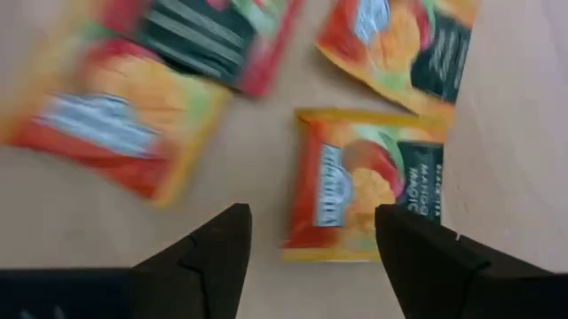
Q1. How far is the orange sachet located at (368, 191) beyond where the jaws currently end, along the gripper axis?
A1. 0.010 m

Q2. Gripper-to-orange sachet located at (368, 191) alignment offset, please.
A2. 0.023 m to the right; 0.003 m up

